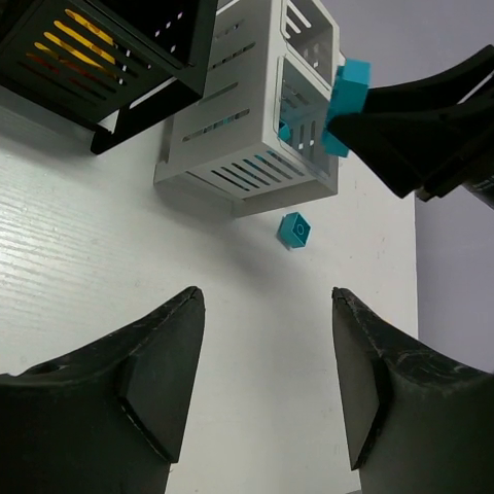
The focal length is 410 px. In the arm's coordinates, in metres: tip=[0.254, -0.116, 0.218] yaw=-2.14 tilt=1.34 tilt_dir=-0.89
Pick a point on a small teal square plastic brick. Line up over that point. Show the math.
Small teal square plastic brick: at (294, 228)
Where the gripper would land: (24, 326)
Offset right in the picture: about 0.277 m
Offset up in the picture: about 0.144 m
Picture right, in the arm's axes = (cos(yaw), sin(yaw)) = (cos(-2.14), sin(-2.14)) = (-0.539, -0.842)
Picture up, in the arm's axes = (-sin(yaw), cos(yaw)) = (0.842, -0.539)
Move = offset right * picture right + offset up * picture up = 0.277 * (-0.539, -0.842) + 0.144 * (0.842, -0.539) = (-0.028, -0.311) m
New position = tip + move = (0.254, -0.116) + (-0.028, -0.311) = (0.226, -0.427) m
Distance to move = sqrt((-0.028)^2 + (-0.311)^2) = 0.312 m
Lined up to begin with (within 0.02 m)? 0.312 >= 0.02, so no
